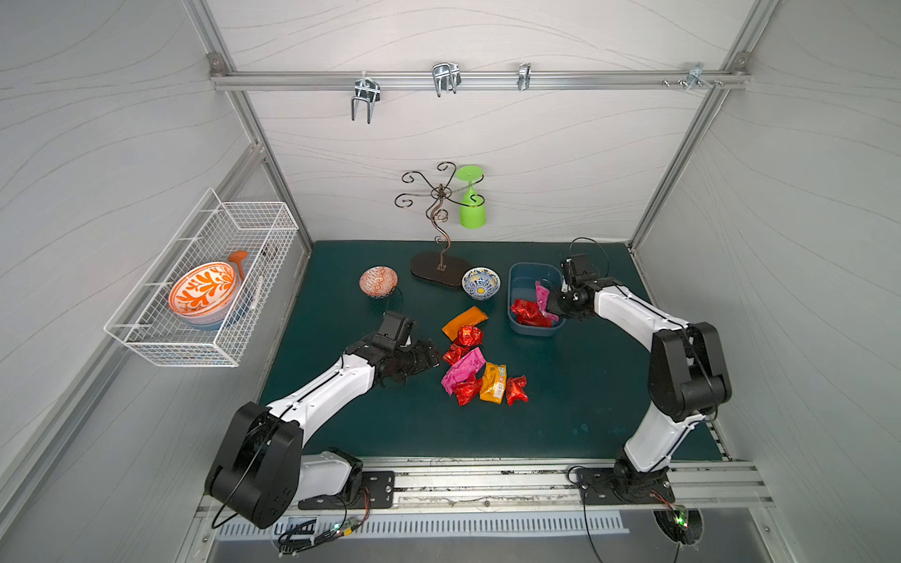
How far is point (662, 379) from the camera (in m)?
0.511
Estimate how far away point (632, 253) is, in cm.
126.2
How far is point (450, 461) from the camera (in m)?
0.817
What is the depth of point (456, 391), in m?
0.869
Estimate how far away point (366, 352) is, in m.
0.632
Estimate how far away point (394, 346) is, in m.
0.681
